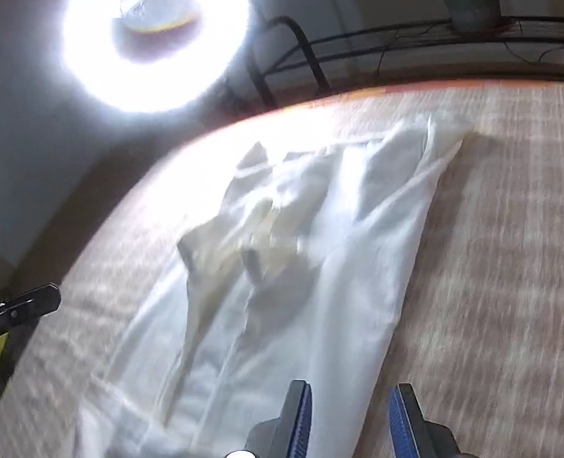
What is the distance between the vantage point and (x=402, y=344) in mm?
170

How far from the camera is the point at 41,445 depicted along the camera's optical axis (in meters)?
0.263

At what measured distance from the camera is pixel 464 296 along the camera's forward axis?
0.563 ft

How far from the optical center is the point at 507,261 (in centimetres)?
17.3

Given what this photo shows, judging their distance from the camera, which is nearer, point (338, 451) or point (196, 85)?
point (338, 451)

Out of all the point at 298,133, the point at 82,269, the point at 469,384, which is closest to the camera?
the point at 469,384

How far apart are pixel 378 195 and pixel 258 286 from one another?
10.5cm

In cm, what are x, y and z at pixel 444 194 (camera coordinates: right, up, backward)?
(10.7, 2.6, -23.3)

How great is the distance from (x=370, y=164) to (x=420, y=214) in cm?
7.2

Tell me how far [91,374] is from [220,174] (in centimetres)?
25.7

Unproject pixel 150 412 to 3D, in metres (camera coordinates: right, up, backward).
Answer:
(-0.085, -0.108, -0.201)

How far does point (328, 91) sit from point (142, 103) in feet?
2.762

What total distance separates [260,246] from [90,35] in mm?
472

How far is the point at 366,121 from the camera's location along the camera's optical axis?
0.360 m

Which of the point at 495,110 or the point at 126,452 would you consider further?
the point at 495,110

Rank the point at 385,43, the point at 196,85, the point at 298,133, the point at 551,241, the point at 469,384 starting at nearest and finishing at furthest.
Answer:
the point at 469,384 → the point at 551,241 → the point at 298,133 → the point at 196,85 → the point at 385,43

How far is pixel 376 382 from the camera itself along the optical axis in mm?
164

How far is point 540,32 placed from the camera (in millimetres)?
635

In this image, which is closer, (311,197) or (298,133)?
(311,197)

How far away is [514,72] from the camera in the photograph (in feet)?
2.945

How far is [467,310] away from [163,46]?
1.791 feet

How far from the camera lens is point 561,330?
0.131 meters

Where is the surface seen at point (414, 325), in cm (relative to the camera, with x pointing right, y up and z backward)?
(6.6, -4.8, -17.5)
